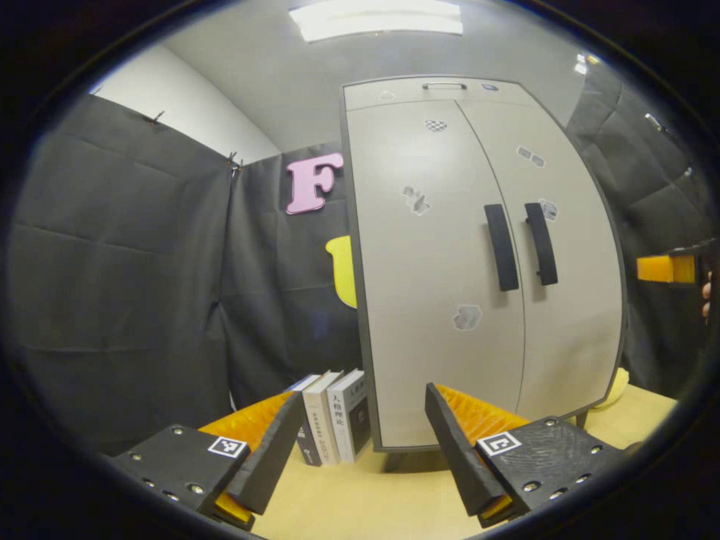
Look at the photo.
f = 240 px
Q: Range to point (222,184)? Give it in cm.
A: The depth is 102.4 centimetres.
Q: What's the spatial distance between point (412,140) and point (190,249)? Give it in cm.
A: The distance is about 90.1 centimetres.
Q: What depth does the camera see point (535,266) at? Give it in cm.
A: Close to 37.5 centimetres.
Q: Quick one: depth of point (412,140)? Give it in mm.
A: The camera is 442 millimetres from point (412,140).
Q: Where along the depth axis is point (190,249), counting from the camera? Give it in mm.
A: 797 millimetres, roughly.
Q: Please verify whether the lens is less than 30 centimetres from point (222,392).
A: Nope
